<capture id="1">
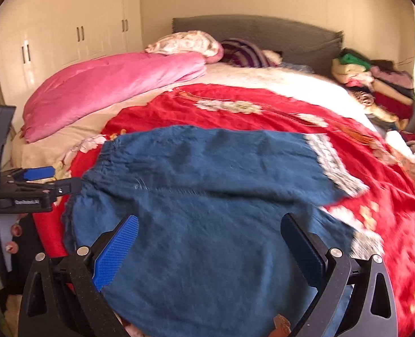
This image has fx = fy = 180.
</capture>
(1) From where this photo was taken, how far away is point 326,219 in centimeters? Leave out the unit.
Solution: 19.3
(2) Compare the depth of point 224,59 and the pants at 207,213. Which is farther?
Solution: point 224,59
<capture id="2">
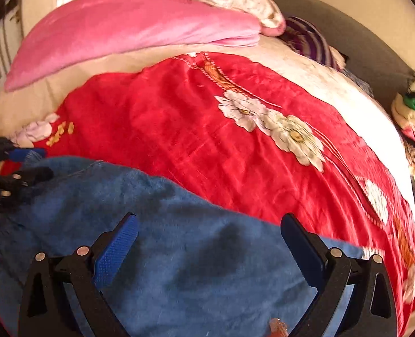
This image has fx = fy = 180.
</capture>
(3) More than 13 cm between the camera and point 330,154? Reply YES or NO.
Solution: YES
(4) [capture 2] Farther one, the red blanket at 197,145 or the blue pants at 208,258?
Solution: red blanket
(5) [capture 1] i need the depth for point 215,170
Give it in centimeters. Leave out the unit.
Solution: 27.4
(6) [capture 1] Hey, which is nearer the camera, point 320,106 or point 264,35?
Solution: point 320,106
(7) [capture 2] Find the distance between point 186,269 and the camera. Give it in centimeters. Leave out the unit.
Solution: 12.1
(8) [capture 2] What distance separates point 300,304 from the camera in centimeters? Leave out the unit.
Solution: 11.1
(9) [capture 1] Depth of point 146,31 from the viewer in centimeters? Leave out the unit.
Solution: 211.1
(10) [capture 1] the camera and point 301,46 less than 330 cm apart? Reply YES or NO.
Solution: YES
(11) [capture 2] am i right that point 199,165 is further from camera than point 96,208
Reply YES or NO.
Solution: YES
